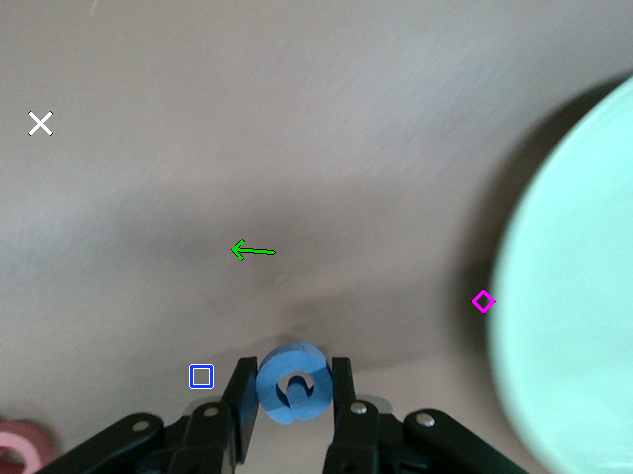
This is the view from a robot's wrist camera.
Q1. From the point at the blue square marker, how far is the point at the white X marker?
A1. I get 13.1 cm.

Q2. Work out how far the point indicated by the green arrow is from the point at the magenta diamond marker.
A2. The distance is about 11.4 cm.

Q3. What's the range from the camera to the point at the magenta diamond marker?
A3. Roughly 17.2 cm from the viewpoint.

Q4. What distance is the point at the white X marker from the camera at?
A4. That's 16.0 cm.

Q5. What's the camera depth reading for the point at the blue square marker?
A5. Its depth is about 18.1 cm.

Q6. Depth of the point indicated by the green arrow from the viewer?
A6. Roughly 17.0 cm from the viewpoint.

